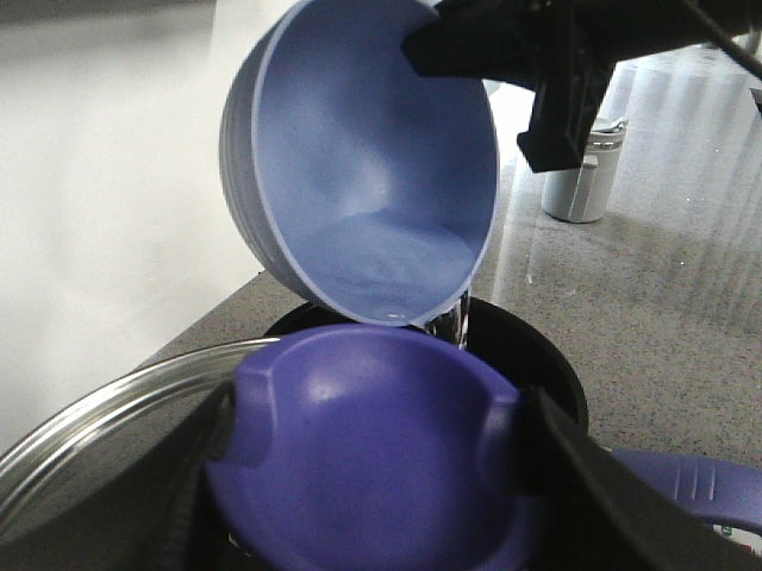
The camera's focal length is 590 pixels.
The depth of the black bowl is 36.7 cm.
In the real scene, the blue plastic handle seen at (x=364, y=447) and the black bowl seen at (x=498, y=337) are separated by 25.7 cm, point to point.
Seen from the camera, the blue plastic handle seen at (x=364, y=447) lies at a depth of 12.1 cm.
